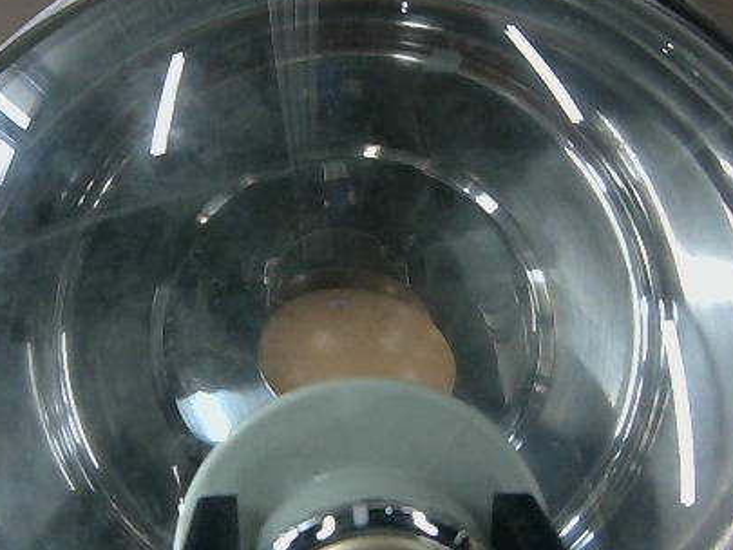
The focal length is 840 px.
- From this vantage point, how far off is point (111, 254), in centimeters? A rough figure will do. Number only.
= 25
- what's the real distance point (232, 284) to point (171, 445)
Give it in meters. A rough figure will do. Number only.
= 0.06
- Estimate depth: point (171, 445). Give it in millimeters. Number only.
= 279
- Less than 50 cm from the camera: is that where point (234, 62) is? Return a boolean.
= true
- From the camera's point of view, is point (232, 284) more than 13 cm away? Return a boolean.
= true
